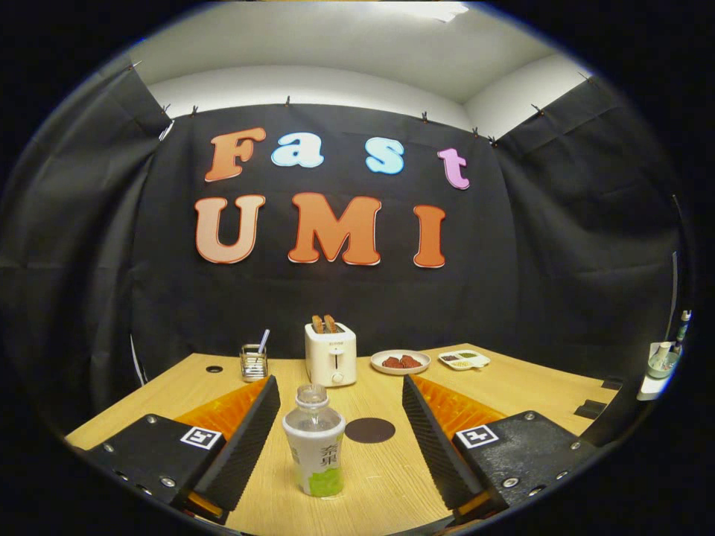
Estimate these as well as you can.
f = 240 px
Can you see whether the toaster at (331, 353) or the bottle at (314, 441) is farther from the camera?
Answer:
toaster
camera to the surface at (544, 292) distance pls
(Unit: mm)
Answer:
986
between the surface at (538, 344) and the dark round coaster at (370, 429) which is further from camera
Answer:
surface at (538, 344)
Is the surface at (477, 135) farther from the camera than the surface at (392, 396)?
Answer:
Yep.
